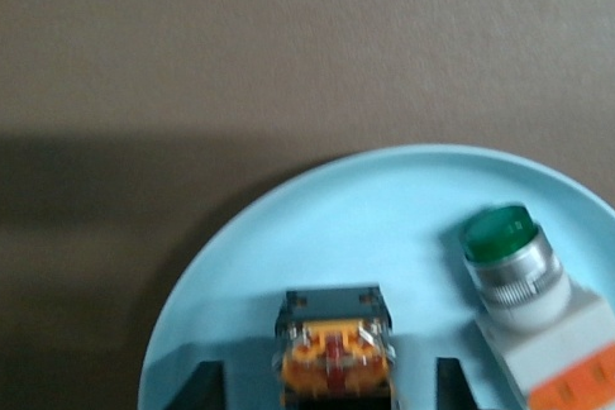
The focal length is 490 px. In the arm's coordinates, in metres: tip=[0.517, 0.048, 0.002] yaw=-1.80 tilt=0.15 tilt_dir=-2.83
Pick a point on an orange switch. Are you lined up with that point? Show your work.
Orange switch: at (338, 361)
Spot straight below the gripper: (332, 380)
Error right in the image ≈ 0.002 m
Error up in the image ≈ 0.019 m
Image right, in the arm's axes = (cos(yaw), sin(yaw)) = (cos(-1.80), sin(-1.80)) = (-0.227, -0.974)
Image up, in the arm's axes = (-sin(yaw), cos(yaw)) = (0.974, -0.227)
Move = error right × image right + error up × image up = 0.002 × (-0.227, -0.974) + 0.019 × (0.974, -0.227) = (0.018, -0.006) m
Goal = tip + move = (0.517, 0.048) + (0.018, -0.006) = (0.535, 0.042) m
Length of the move = √(0.018² + (-0.006)²) = 0.019 m
Lined up (within 0.02 m)? 0.019 < 0.02, so yes
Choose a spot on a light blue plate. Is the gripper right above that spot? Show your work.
Light blue plate: at (370, 215)
Spot straight below the gripper: (332, 380)
Error right in the image ≈ 0.014 m
Error up in the image ≈ 0.056 m
Image right, in the arm's axes = (cos(yaw), sin(yaw)) = (cos(-1.80), sin(-1.80)) = (-0.227, -0.974)
Image up, in the arm's axes = (-sin(yaw), cos(yaw)) = (0.974, -0.227)
Move = error right × image right + error up × image up = 0.014 × (-0.227, -0.974) + 0.056 × (0.974, -0.227) = (0.051, -0.026) m
Goal = tip + move = (0.517, 0.048) + (0.051, -0.026) = (0.568, 0.022) m
Length of the move = √(0.051² + (-0.026)²) = 0.057 m
Lined up (within 0.02 m)? 0.057 ≥ 0.02, so no
